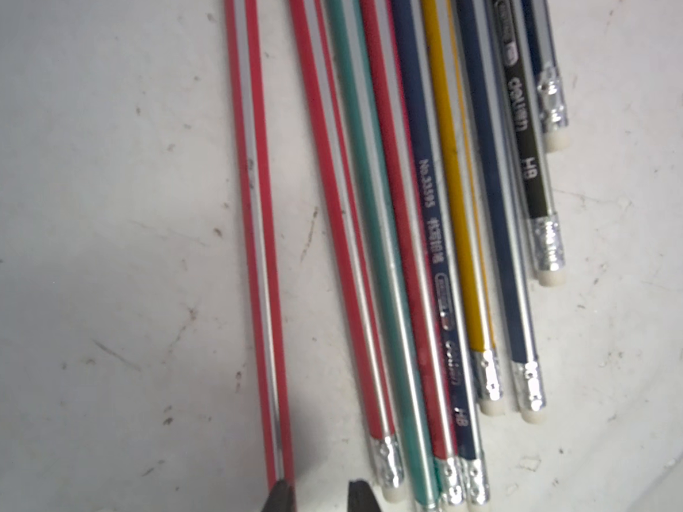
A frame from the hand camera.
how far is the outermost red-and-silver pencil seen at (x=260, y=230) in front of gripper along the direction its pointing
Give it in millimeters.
31
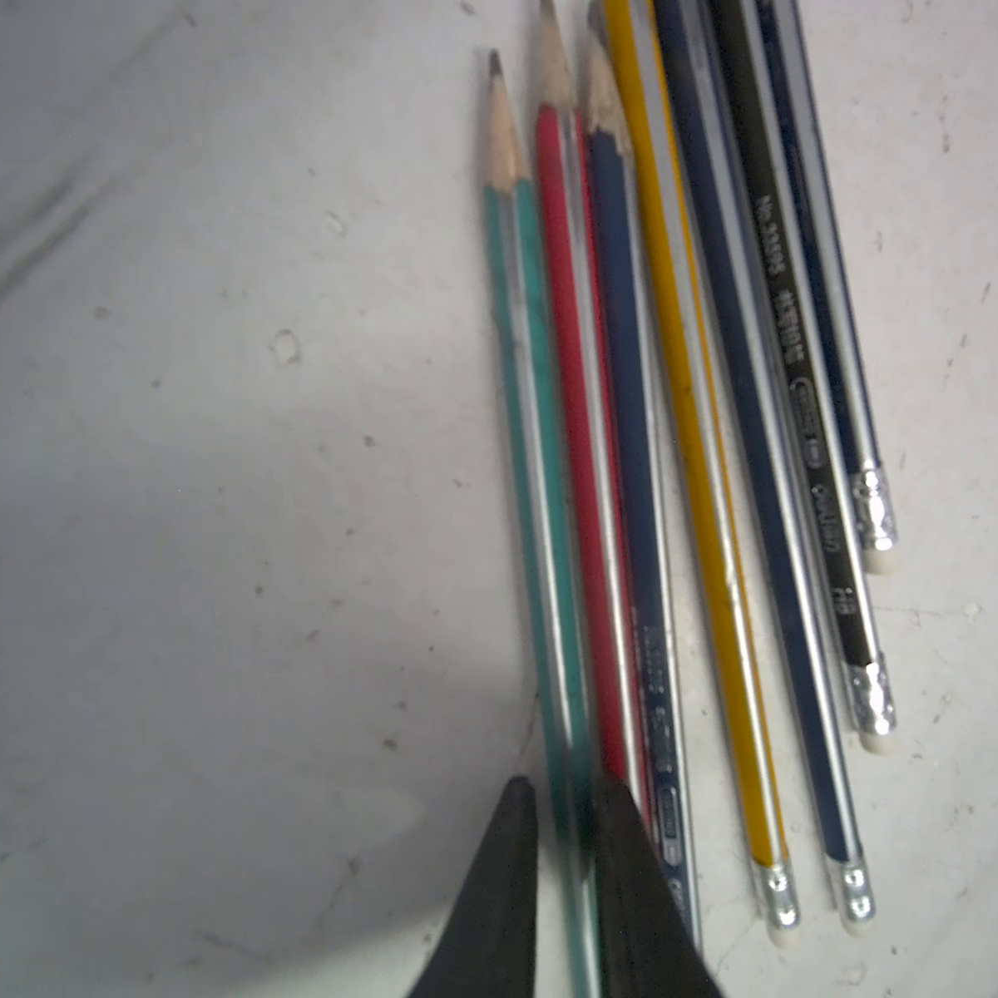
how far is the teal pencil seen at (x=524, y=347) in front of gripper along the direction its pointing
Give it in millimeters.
24
